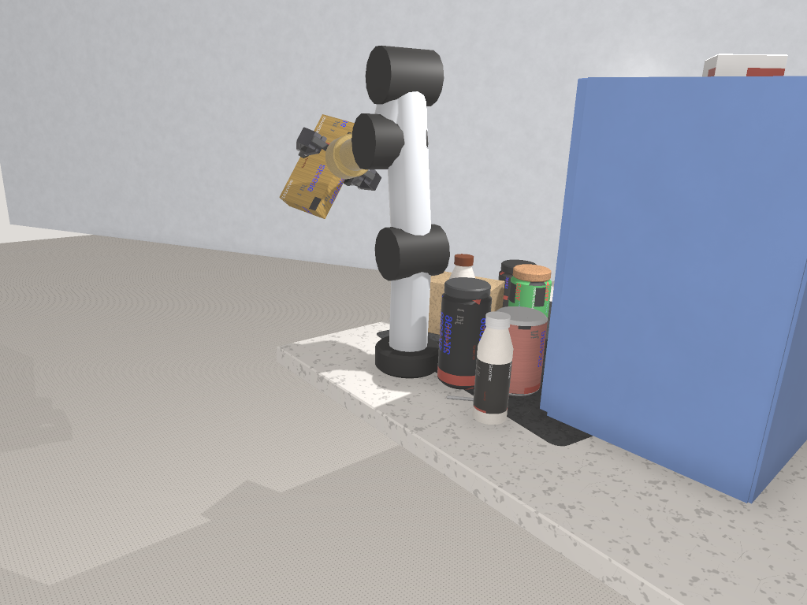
As for the spot at [749, 436] and the box at [314, 174], the farther away is the box at [314, 174].
Comparing how far the jar at [462, 330] and the spot at [210, 199] are from the camera, the farther is the spot at [210, 199].
The camera is separated from the spot at [309, 142] by 1002 mm.
The spot at [73, 146] sits 4463 mm from the camera.
Looking at the bottle at [493, 370] and the spot at [461, 525], what sits nearer the lens is the bottle at [493, 370].
The range from the camera to the spot at [396, 191] is 845 mm.
